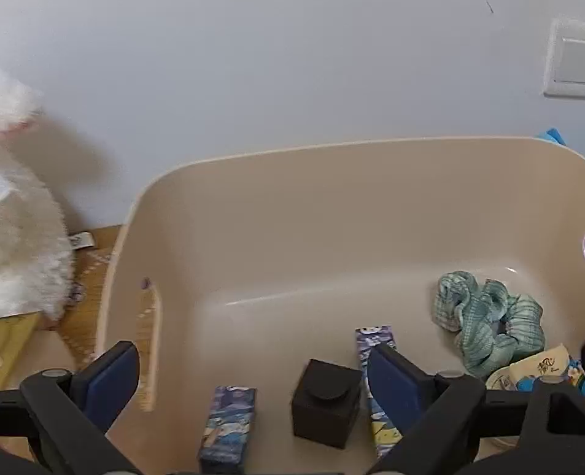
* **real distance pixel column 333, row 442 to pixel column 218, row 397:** 7.1cm
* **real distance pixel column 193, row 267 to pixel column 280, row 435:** 12.5cm
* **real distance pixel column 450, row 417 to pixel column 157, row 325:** 20.0cm
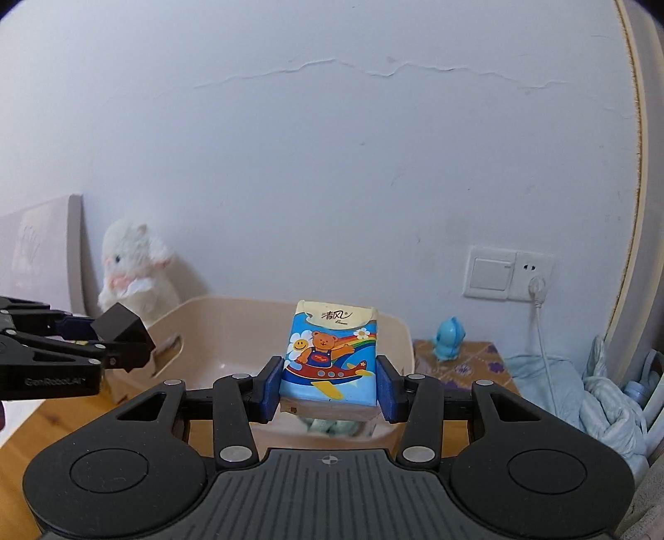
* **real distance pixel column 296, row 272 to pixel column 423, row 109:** 33.6cm
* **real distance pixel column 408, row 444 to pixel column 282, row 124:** 48.0cm
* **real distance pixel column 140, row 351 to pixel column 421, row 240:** 42.1cm
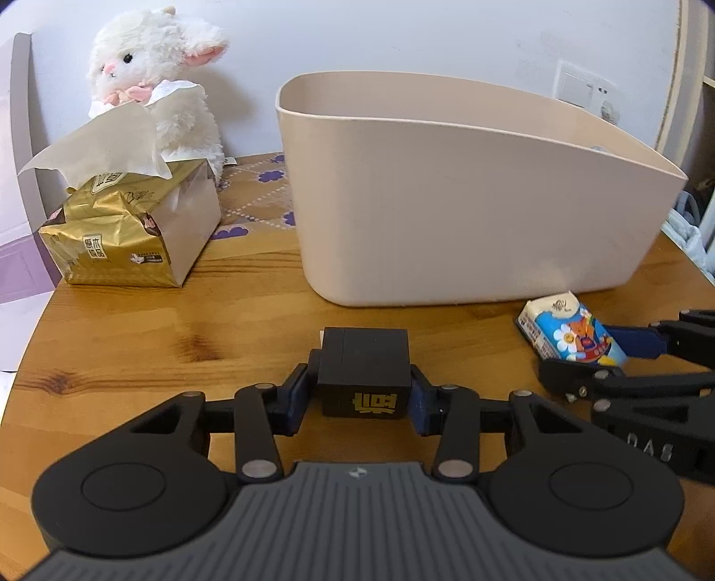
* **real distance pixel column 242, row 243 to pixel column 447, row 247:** 16.9cm
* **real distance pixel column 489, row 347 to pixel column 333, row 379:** 10.6cm
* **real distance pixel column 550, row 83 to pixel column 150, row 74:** 55.0cm
